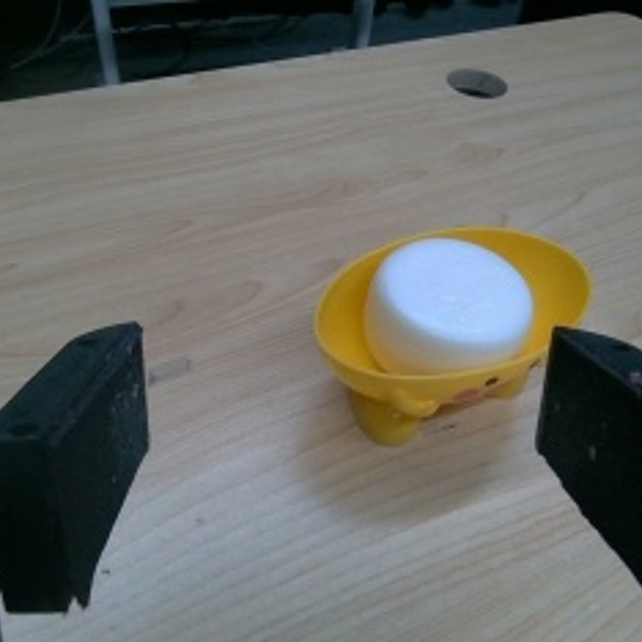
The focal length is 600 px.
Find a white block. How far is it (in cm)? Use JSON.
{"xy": [445, 305], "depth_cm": 22.8}
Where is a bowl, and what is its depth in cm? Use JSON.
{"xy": [555, 289], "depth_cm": 26.3}
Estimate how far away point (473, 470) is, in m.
0.254
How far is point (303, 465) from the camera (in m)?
0.251
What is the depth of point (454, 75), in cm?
49.4
